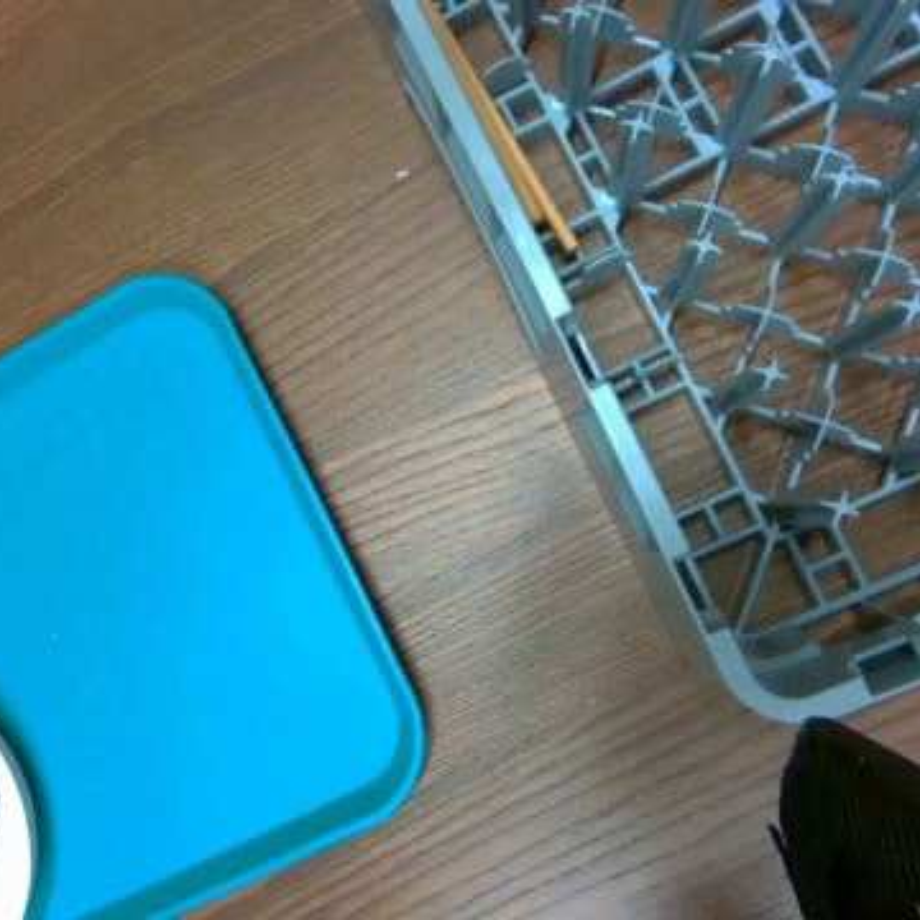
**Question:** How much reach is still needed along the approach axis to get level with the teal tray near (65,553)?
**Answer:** 0.317 metres

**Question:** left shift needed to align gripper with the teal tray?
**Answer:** yep

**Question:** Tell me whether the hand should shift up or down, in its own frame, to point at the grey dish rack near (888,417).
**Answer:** down

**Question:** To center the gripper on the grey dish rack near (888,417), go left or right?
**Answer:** right

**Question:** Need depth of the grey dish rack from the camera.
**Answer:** 0.365 metres

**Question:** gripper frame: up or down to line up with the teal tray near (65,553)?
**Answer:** down

